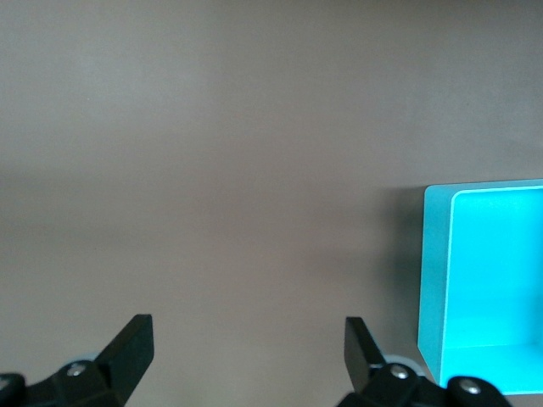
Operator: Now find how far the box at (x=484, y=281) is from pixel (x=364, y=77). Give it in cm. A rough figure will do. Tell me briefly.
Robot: Best guess: 40 centimetres.
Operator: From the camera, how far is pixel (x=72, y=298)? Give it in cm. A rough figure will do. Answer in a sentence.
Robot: I'd say 57 centimetres.
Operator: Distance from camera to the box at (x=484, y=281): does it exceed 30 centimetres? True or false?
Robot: True.
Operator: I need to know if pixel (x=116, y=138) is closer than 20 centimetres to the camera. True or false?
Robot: False.
